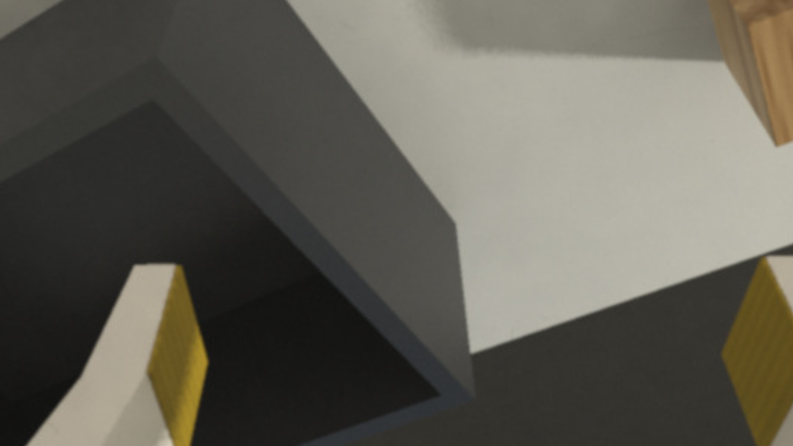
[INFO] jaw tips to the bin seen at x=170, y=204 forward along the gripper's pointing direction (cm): 13
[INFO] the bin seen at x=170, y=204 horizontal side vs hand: left
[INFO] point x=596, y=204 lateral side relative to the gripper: right
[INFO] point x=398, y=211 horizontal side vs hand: left
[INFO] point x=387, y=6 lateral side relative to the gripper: left
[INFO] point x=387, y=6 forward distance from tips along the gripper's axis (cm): 14
